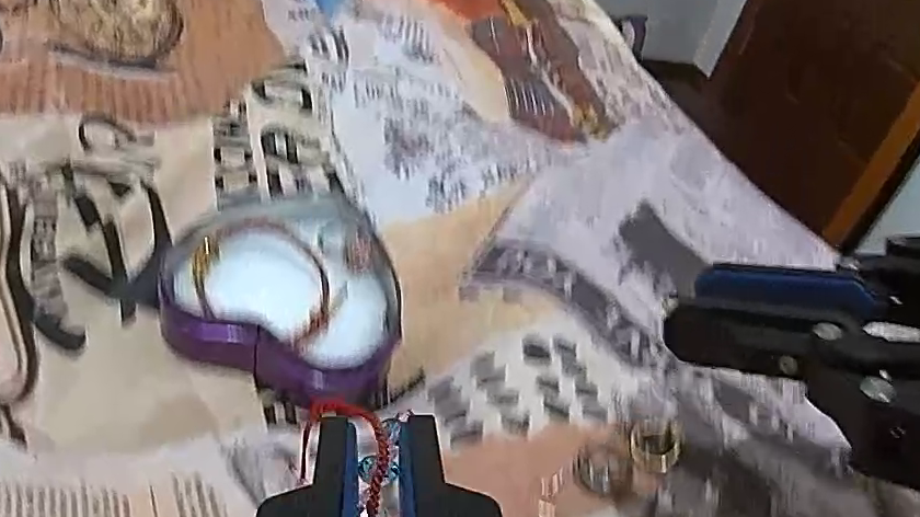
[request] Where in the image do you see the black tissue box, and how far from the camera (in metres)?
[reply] I can't see the black tissue box here.
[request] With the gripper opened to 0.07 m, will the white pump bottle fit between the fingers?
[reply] I don't see a white pump bottle.
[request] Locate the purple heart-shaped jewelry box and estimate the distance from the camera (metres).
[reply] [279, 303], 0.271 m
